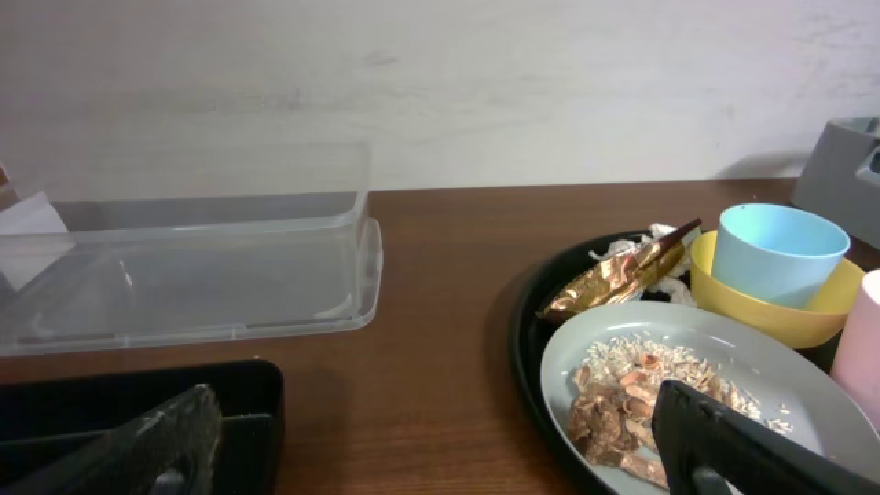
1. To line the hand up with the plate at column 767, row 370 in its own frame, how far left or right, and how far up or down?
right: 234mm, down: 145mm
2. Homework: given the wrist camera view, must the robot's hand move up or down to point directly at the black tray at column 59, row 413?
down
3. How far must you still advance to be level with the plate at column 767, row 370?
176mm
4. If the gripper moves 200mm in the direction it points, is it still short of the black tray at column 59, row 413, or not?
no
